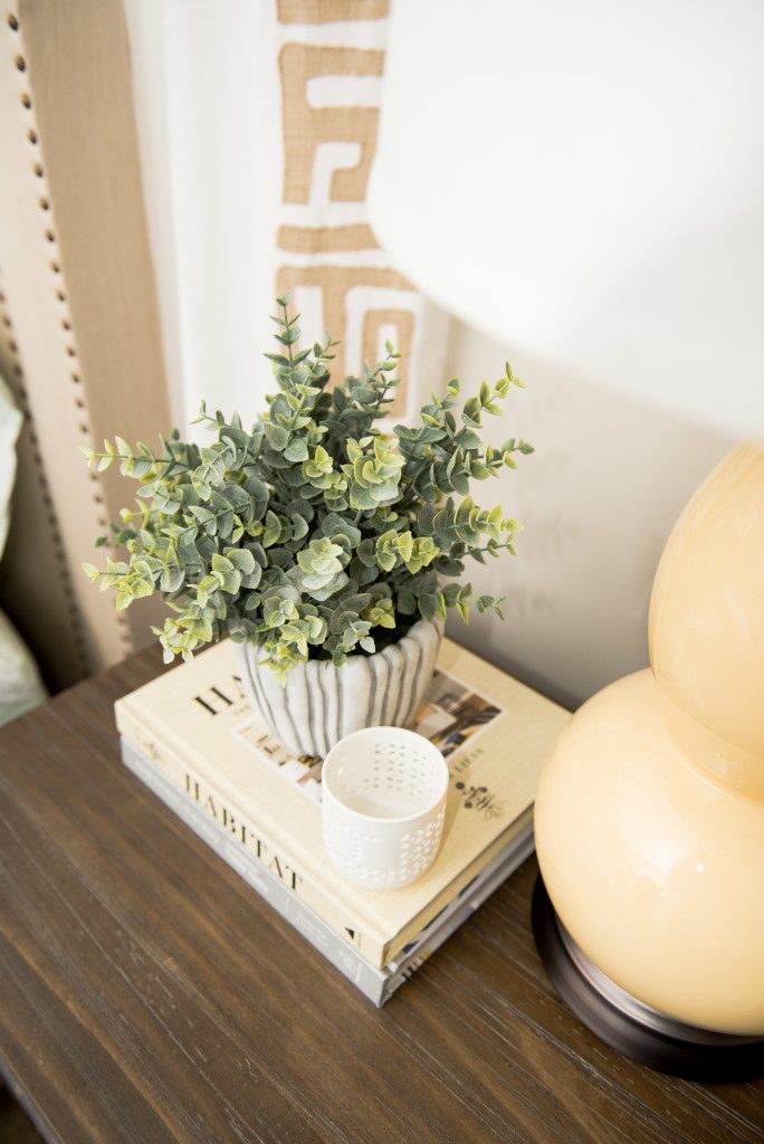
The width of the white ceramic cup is 8.2 cm.
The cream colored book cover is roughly 23.0 cm across.
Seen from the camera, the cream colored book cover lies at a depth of 72.2 cm.
